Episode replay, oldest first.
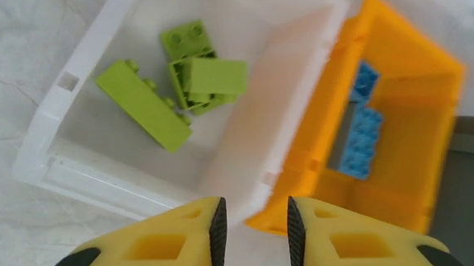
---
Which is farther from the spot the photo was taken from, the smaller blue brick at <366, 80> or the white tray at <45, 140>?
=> the smaller blue brick
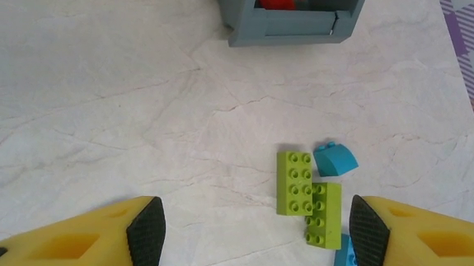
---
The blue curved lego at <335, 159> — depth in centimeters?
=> about 35.1 cm
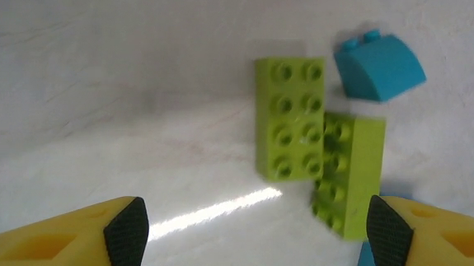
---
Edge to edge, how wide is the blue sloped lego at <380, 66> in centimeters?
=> about 4.0 cm
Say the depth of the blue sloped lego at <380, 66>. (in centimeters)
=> about 16.9 cm
